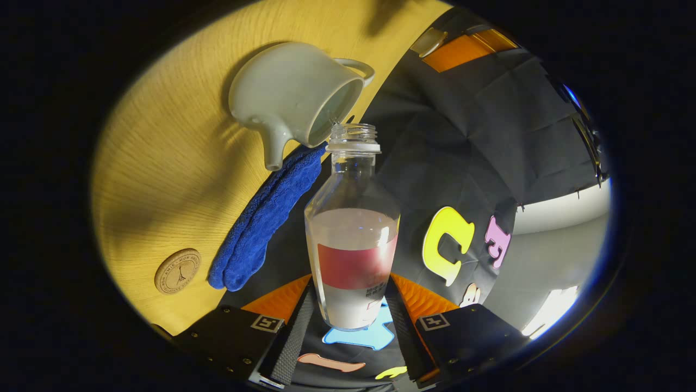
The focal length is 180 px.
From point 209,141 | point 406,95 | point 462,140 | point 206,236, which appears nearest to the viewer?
point 209,141

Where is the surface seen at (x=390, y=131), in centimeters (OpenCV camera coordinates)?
(14.5, -28.0, 56.7)

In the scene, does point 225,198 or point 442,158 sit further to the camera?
point 442,158

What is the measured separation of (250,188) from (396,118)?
0.578m

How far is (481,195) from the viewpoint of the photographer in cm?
69.1

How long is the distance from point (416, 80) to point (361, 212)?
0.721 metres

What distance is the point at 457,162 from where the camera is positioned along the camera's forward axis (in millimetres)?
650

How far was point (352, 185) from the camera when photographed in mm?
92

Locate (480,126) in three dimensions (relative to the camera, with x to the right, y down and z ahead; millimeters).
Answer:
(553, -358, 515)

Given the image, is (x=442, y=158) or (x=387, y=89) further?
(x=442, y=158)

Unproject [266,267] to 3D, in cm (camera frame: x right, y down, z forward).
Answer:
(-24.1, 21.9, 43.1)

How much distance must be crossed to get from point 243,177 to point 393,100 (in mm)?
616

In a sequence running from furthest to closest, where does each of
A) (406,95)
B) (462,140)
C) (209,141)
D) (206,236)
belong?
1. (462,140)
2. (406,95)
3. (206,236)
4. (209,141)

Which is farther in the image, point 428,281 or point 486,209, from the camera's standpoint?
point 486,209

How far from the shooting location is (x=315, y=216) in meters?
0.088

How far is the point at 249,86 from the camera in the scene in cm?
4.9

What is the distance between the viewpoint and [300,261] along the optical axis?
462 millimetres

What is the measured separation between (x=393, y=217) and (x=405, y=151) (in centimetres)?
56.2

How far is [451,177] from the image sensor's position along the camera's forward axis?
644 mm

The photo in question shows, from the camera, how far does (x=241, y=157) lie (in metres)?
0.118

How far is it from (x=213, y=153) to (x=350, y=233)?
10.2cm

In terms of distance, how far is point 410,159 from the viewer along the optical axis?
0.587 m

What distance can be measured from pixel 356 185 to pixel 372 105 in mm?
601
